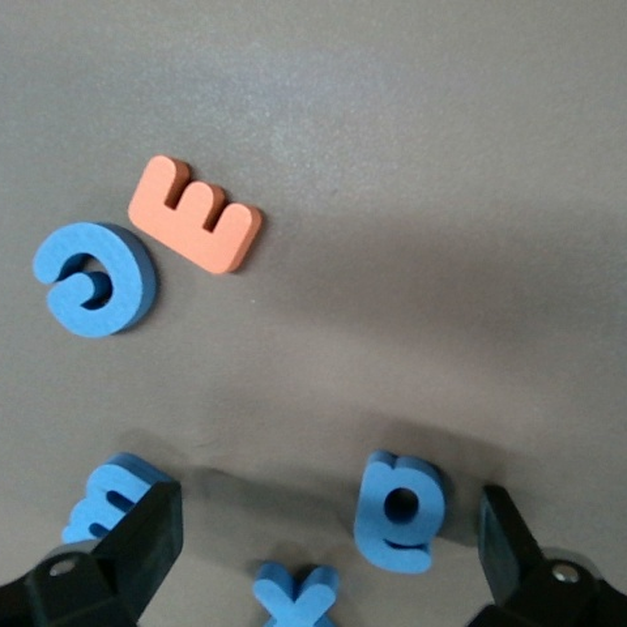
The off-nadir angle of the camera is 18°.
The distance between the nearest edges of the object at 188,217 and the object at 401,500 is 6 cm.
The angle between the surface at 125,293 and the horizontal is 0°.
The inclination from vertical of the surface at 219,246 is 88°.
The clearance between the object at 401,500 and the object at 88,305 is 7 cm.
